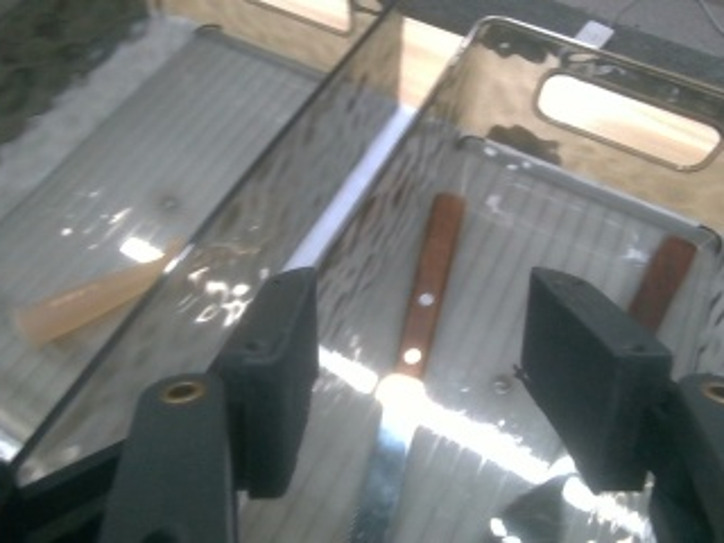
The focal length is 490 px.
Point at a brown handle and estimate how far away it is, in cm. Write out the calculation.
Pixel: (440, 247)
Endpoints: (407, 375), (452, 195)
Apparent size = sqrt((452 - 407)^2 + (375 - 195)^2) = 186 px
Physical size: about 9.1 cm
Depth = focal length * physical size / apparent size = 490 * 9.1 / 186 = 24.0 cm
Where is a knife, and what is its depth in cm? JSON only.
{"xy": [399, 392], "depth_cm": 21.5}
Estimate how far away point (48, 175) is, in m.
0.272
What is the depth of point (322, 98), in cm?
20.4
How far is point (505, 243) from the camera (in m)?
0.252
